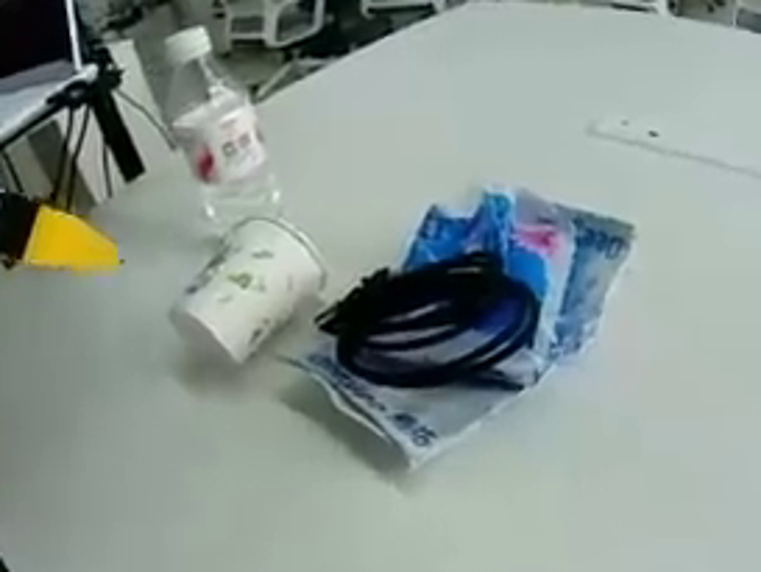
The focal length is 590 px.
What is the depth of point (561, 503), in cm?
24.4
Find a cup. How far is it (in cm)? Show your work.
Position in the image: (249, 288)
Edges: (209, 353), (302, 231)
Size in the image = sqrt((302 - 209)**2 + (353 - 231)**2) = 153 px
Physical size ~ 9.2 cm
Distance from the camera = focal length * physical size / size in the image = 590 * 9.2 / 153 = 35.5 cm
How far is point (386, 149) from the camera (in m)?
0.539
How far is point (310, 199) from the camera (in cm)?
49.8
